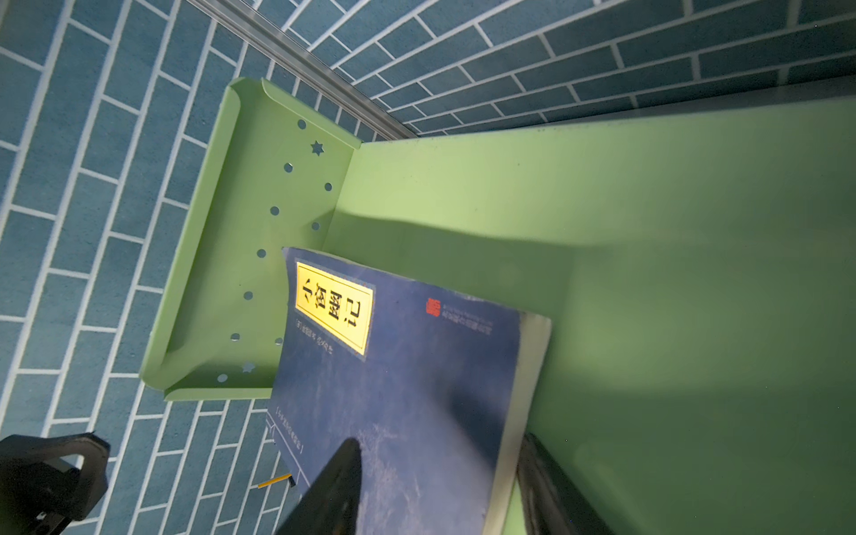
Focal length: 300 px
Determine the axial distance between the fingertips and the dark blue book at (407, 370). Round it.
3 cm
